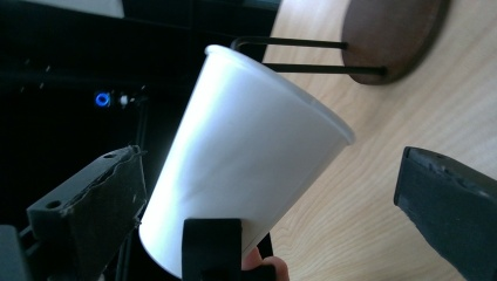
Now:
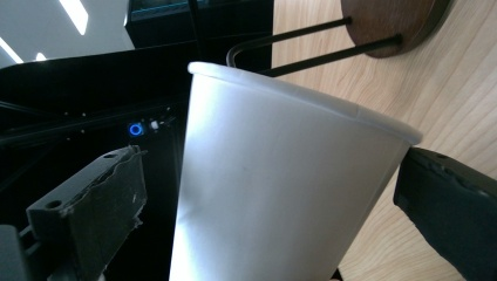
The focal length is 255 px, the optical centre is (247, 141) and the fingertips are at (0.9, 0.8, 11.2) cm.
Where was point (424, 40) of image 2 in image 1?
[403, 77]
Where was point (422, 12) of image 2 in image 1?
[407, 53]
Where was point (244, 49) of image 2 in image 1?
[250, 41]
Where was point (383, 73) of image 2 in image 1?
[362, 98]
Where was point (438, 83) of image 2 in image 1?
[405, 116]
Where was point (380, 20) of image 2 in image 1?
[371, 52]
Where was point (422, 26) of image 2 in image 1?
[405, 65]
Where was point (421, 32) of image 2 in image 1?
[402, 69]
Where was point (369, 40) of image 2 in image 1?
[358, 65]
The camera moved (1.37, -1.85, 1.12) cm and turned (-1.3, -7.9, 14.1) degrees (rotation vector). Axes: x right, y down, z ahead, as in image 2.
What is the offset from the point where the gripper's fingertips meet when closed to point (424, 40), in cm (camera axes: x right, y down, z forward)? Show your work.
In image 1: (403, 77)
Lens distortion: small
Corrected for the turn = (403, 77) rotated by (1.3, 7.9, -14.1) degrees = (433, 20)
Shift in y = 20 − 40 = -20 px
Pixels from centre = 20 − 141 = -121 px
Depth = (focal length × move down − pixels from centre × move ahead) / shift = (255 × (-1.85) − (-121) × 1.12) / (-20) = (-471.75 − (-135.52)) / (-20) = -336.23 / (-20) = 16.8 cm
Right of the camera = (x − centre x) × depth / focal length = (424 − 247) × 16.8 / 255 = 11.7 cm
Down from the camera = (y − centre y) × depth / focal length = (40 − 141) × 16.8 / 255 = -6.7 cm
From the fingertips = (right, down, depth) − fingertips = (11.7, -6.7, 16.8) − (0.9, 0.8, 11.2) = (10.8, -7.5, 5.6) cm
Between the fingers? no
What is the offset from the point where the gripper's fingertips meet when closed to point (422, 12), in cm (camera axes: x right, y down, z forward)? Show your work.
In image 1: (407, 53)
Lens distortion: small
Corrected for the turn = (407, 53) rotated by (1.3, 7.9, -14.1) degrees = (431, -8)
Shift in y = -8 − 12 = -20 px
Pixels from centre = -8 − 141 = -149 px
Depth = (focal length × move down − pixels from centre × move ahead) / shift = (255 × (-1.85) − (-149) × 1.12) / (-20) = (-471.75 − (-166.88)) / (-20) = -304.87 / (-20) = 15.2 cm
Right of the camera ≈ 10.6 cm
Down from the camera ≈ -7.8 cm
From the fingertips = (right, down, depth) − fingertips = (10.6, -7.8, 15.2) − (0.9, 0.8, 11.2) = (9.7, -8.6, 4.0) cm
Between the fingers? no
